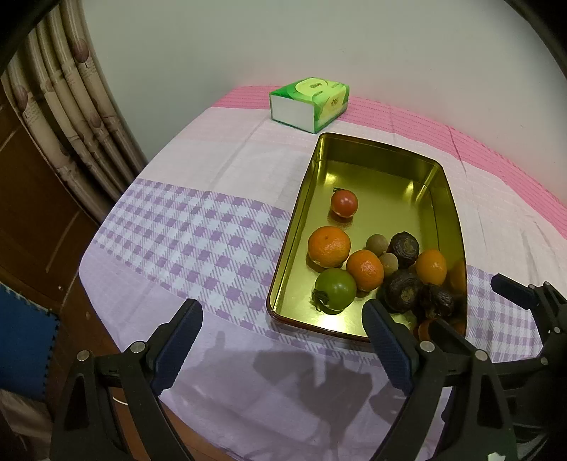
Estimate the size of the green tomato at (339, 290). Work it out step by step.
Real size ≈ 3.6 cm
Opposite edges: (315, 282), (355, 296)
Size in pixels = √((355 - 315)² + (296 - 282)²) = 42 px
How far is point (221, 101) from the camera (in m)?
0.441
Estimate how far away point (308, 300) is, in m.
0.197
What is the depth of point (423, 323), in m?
0.162
